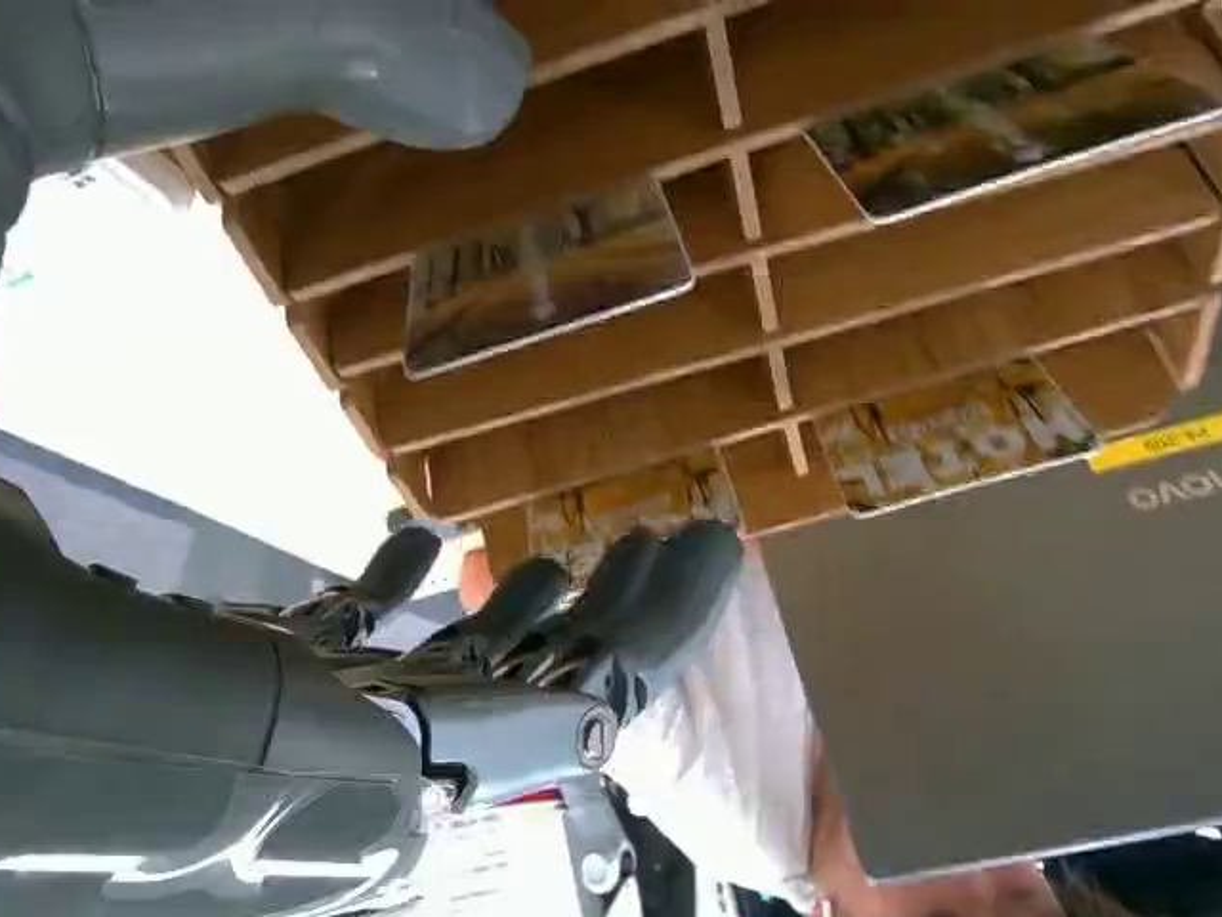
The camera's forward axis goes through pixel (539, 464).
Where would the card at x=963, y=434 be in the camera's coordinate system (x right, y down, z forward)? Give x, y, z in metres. (0.098, -0.007, 0.189)
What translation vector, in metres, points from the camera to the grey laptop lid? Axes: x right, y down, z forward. (0.199, 0.068, 0.308)
